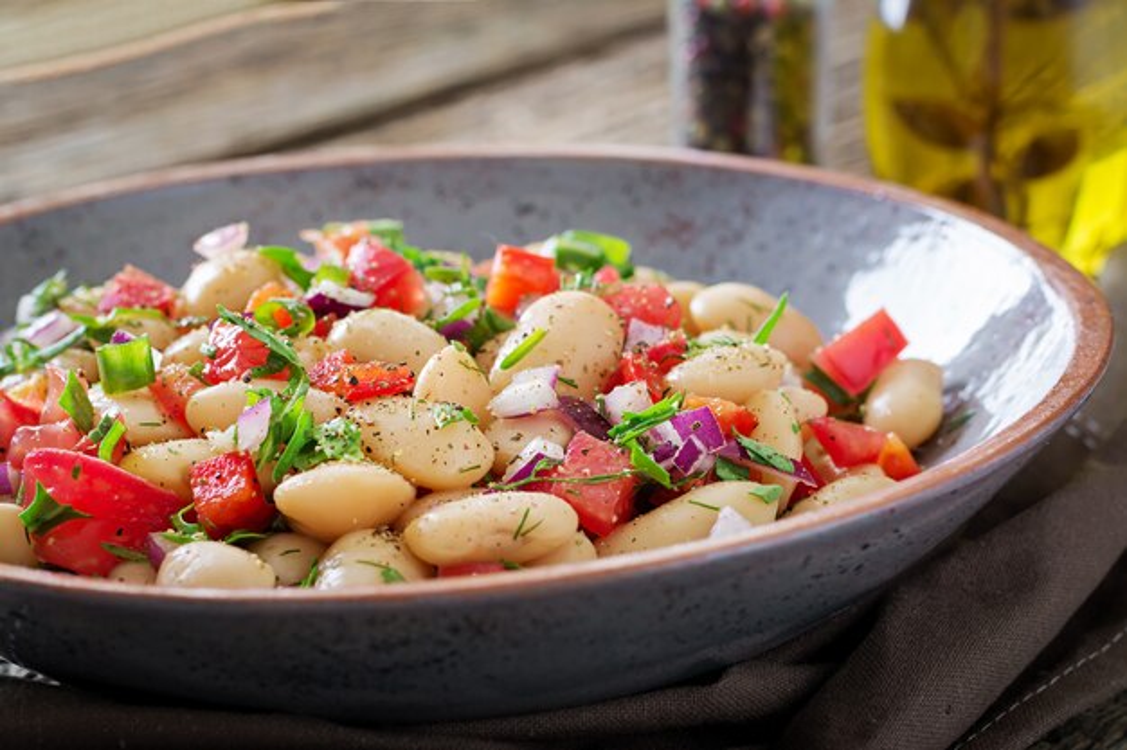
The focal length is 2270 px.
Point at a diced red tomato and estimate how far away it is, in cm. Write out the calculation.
Position in the image: (98, 500)
Opposite edges: (24, 486), (162, 529)
Apparent size = sqrt((162 - 24)**2 + (529 - 486)**2) = 145 px
True size ~ 1.9 cm
Distance = focal length * true size / apparent size = 2270 * 1.9 / 145 = 29.7 cm
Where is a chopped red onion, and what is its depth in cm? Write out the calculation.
Position in the image: (528, 392)
Opposite edges: (490, 412), (558, 376)
Apparent size = sqrt((558 - 490)**2 + (412 - 376)**2) = 77 px
True size ~ 1.1 cm
Distance = focal length * true size / apparent size = 2270 * 1.1 / 77 = 32.4 cm
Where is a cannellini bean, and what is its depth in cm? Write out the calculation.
Position in the image: (492, 529)
Opposite edges: (404, 538), (578, 518)
Apparent size = sqrt((578 - 404)**2 + (538 - 518)**2) = 175 px
True size ~ 2.2 cm
Distance = focal length * true size / apparent size = 2270 * 2.2 / 175 = 28.5 cm
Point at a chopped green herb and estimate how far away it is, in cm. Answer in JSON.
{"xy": [47, 513], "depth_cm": 29.2}
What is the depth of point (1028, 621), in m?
0.310
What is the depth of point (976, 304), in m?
0.362
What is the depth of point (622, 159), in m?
0.419
